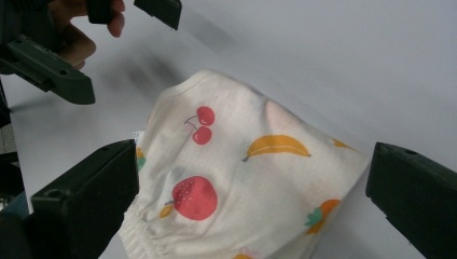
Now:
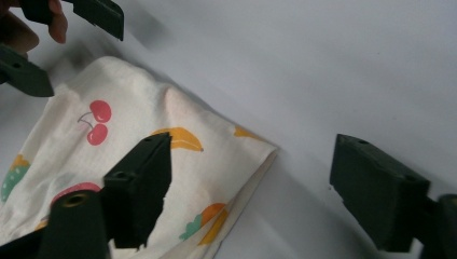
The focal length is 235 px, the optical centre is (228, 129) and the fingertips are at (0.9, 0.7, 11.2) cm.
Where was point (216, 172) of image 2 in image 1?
[326, 174]
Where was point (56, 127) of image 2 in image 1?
[165, 127]
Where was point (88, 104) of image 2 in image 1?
[196, 108]
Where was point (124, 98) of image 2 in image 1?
[228, 106]
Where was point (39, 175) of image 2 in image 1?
[158, 166]
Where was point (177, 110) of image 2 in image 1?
[280, 120]
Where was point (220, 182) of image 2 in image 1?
[331, 183]
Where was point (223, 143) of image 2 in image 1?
[329, 151]
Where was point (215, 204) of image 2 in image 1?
[330, 200]
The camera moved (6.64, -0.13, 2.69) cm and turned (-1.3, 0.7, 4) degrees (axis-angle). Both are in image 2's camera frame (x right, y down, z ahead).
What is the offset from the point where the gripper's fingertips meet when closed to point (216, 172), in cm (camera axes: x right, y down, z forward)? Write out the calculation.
Same point in image 1: (326, 174)
Lens distortion: small
With the camera's turn undone = (326, 174) rotated by (1.3, -0.7, -4) degrees = (325, 162)
Parallax in x = 325 - 216 = 109 px
Pixels from centre = 325 - 228 = 97 px
Depth = (focal length * move right - pixels from centre * move ahead) / parallax = (235 * 6.64 - 97 * 2.69) / 109 = (1560.4 - 260.93) / 109 = 1299.47 / 109 = 11.9 cm
Right of the camera = (x - centre x) * depth / focal length = (216 - 228) * 11.9 / 235 = -0.6 cm
Down from the camera = (y - centre y) * depth / focal length = (172 - 129) * 11.9 / 235 = 2.2 cm
From the fingertips = (right, down, depth) - fingertips = (-0.6, 2.2, 11.9) - (0.9, 0.7, 11.2) = (-1.5, 1.5, 0.7) cm
Would the fingertips close on that exact spot? maybe
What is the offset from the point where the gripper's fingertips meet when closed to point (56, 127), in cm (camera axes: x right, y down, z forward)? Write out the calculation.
Same point in image 1: (165, 127)
Lens distortion: small
With the camera's turn undone = (165, 127) rotated by (1.3, -0.7, -4) degrees = (162, 126)
Parallax in x = 162 - 56 = 106 px
Pixels from centre = 162 - 228 = -66 px
Depth = (focal length * move right - pixels from centre * move ahead) / parallax = (235 * 6.64 - (-66) * 2.69) / 106 = (1560.4 - (-177.54)) / 106 = 1737.94 / 106 = 16.4 cm
Right of the camera = (x - centre x) * depth / focal length = (56 - 228) * 16.4 / 235 = -12.0 cm
Down from the camera = (y - centre y) * depth / focal length = (127 - 129) * 16.4 / 235 = -0.1 cm
From the fingertips = (right, down, depth) - fingertips = (-12.0, -0.1, 16.4) - (0.9, 0.7, 11.2) = (-12.9, -0.8, 5.2) cm
Would the fingertips close on that exact spot? no
